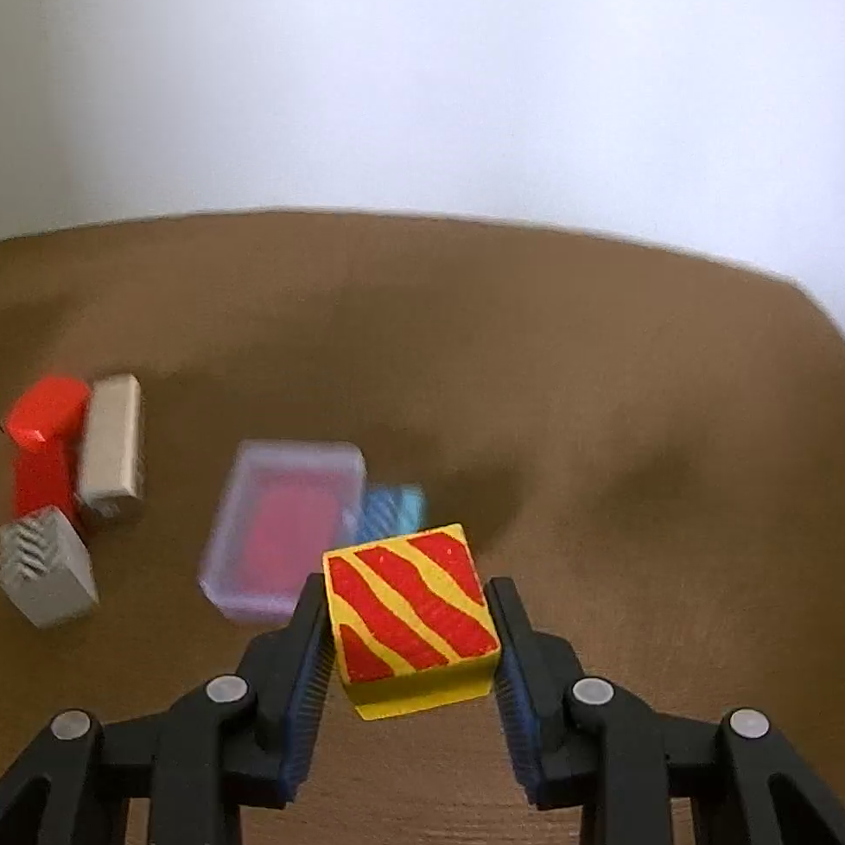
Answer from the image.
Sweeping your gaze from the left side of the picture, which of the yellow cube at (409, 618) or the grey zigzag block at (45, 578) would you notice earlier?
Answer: The grey zigzag block
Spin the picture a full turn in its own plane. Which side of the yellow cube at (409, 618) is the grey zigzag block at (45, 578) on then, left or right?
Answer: Left
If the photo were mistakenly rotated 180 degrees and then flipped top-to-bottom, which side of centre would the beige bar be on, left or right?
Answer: Right
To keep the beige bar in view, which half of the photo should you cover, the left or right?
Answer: Right
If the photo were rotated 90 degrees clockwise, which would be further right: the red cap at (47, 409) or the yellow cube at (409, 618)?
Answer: The red cap
